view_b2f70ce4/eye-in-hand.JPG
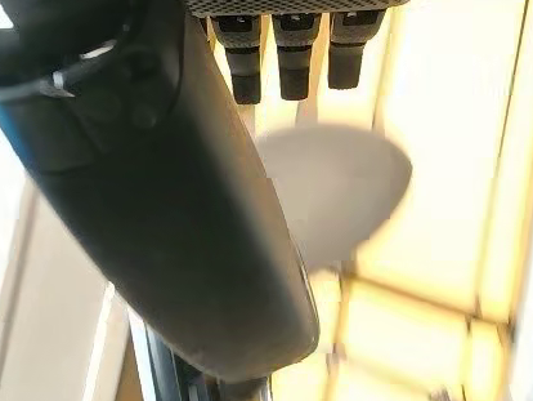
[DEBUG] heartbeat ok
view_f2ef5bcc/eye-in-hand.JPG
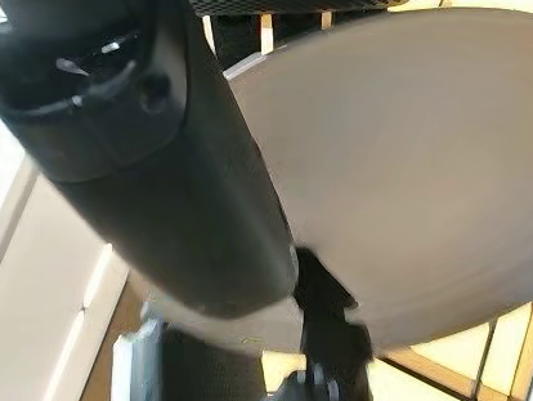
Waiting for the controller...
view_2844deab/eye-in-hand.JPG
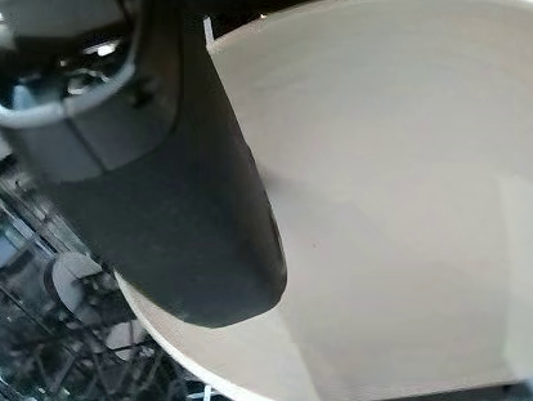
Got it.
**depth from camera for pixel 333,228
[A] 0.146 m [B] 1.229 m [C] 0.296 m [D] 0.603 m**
A

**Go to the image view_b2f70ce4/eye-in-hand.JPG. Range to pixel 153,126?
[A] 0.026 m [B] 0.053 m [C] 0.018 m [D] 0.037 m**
B

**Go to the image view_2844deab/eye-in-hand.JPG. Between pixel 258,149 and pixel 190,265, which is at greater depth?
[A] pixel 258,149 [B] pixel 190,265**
A

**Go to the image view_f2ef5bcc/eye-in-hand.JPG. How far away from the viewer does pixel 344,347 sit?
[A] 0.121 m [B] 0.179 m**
A

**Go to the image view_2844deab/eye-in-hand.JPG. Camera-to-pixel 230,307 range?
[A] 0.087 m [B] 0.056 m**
A

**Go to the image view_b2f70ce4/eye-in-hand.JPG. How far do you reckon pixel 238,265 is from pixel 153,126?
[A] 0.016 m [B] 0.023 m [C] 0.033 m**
C

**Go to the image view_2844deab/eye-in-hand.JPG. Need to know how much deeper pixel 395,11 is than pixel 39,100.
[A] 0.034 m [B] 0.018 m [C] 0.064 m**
A

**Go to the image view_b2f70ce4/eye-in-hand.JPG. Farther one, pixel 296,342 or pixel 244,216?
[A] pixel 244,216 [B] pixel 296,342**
B

